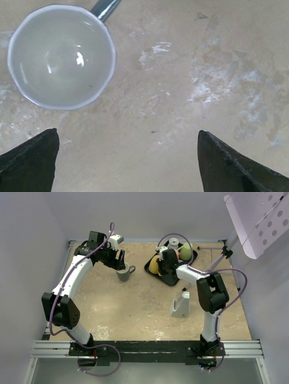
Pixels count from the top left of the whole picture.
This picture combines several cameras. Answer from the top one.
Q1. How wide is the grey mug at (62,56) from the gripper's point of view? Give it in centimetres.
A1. About 8.1 cm.

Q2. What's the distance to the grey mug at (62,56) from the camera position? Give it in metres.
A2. It's 0.271 m away.

